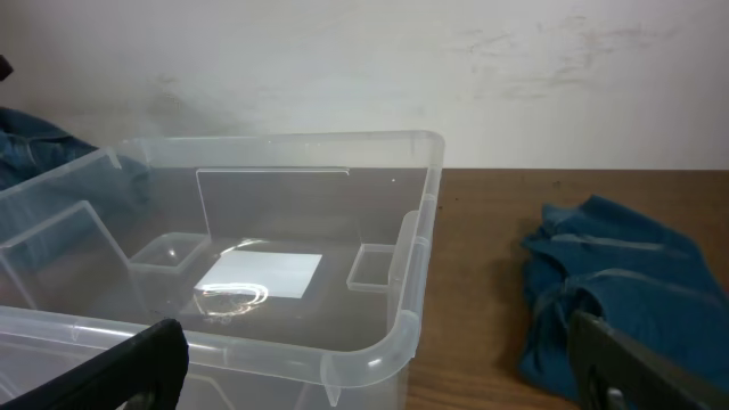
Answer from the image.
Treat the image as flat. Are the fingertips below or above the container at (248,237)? Below.
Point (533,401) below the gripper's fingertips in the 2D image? Yes.
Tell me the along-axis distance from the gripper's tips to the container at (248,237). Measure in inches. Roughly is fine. 13 in.
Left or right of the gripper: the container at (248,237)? Left.
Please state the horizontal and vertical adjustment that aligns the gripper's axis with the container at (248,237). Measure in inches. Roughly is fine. 6 in left, then 6 in down.
